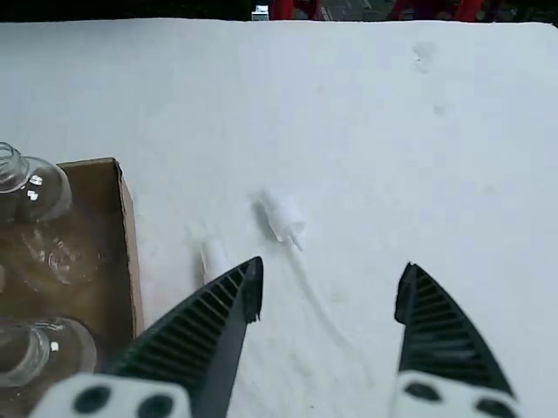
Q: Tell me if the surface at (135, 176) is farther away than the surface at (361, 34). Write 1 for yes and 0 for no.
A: 0
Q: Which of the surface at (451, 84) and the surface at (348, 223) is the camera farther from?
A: Looking at the surface at (451, 84) and the surface at (348, 223), the one further back is the surface at (451, 84).
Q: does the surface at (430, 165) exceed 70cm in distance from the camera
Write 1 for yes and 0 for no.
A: 0
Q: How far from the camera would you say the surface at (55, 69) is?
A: The distance between the lens and the surface at (55, 69) is 37.0cm.
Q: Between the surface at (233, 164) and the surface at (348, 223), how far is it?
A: Measured in 3D, the distance from the surface at (348, 223) to the surface at (233, 164) is 10.7cm.
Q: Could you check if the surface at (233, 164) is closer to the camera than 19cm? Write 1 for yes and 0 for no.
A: 0
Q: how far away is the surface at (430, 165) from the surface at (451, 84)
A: The vector from the surface at (451, 84) to the surface at (430, 165) has a length of 12.7cm.
